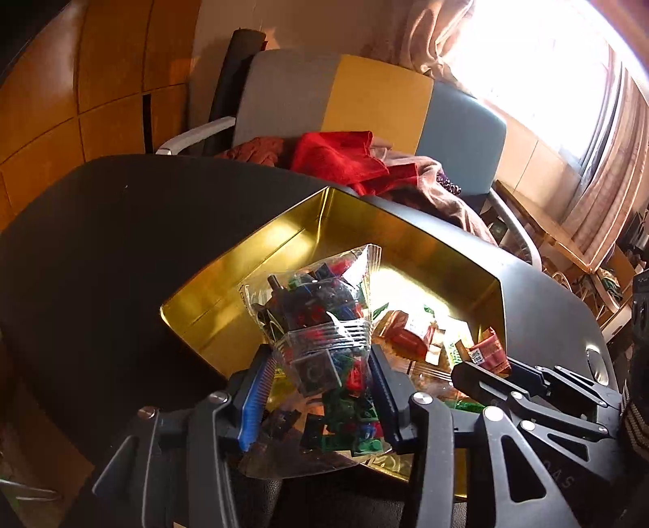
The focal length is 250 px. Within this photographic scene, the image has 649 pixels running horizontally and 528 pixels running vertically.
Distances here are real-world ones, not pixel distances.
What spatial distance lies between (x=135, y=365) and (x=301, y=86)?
1024 mm

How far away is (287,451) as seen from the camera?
0.304 feet

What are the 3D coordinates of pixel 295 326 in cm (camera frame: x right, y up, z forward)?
(-0.9, -1.7, 10.0)

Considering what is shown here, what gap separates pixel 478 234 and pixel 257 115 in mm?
919

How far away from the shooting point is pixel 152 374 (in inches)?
6.73

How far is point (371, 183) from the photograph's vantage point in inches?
24.13

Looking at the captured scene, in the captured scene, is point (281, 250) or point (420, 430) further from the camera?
point (281, 250)

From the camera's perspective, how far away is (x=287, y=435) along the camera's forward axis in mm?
96

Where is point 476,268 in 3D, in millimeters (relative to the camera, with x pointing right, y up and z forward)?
(206, 20, 279)

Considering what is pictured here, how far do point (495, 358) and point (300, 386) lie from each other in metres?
0.123

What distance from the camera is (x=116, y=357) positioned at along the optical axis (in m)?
0.169

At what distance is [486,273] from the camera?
27.2 cm

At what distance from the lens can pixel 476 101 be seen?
657mm

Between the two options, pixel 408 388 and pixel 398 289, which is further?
pixel 398 289

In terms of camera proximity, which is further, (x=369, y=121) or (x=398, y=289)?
(x=369, y=121)

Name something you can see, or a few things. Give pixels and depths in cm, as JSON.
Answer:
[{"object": "gold tin box", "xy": [405, 244], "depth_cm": 31.9}]

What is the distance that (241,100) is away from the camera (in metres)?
0.802

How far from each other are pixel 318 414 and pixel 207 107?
5.043 ft
